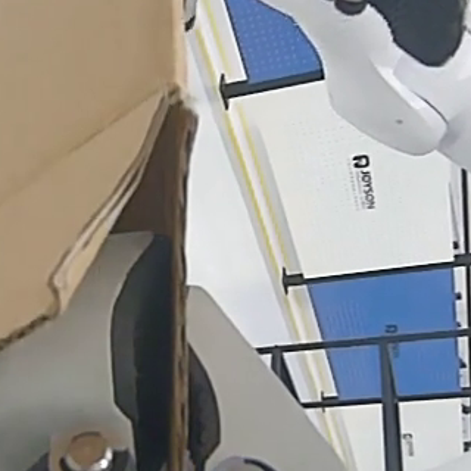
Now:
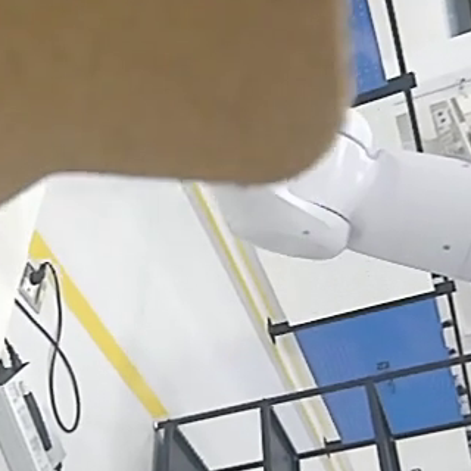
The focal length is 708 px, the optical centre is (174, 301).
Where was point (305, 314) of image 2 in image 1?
[321, 268]
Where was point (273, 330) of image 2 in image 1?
[287, 280]
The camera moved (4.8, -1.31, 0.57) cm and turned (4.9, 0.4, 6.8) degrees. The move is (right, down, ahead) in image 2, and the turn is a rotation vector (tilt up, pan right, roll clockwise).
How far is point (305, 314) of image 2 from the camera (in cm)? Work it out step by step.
In image 1: (321, 268)
Lens distortion: small
With the camera's turn undone = (321, 268) rotated by (-4.9, -0.4, -6.8) degrees = (314, 312)
Parallax in x = 314 - 305 = 9 px, too small to triangulate
Estimated depth ≈ 386.6 cm
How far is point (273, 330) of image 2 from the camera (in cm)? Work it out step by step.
In image 1: (287, 280)
Lens distortion: small
With the camera's turn undone = (287, 280) rotated by (-4.9, -0.4, -6.8) degrees = (282, 328)
Parallax in x = 282 - 273 = 9 px, too small to triangulate
Estimated depth ≈ 381.3 cm
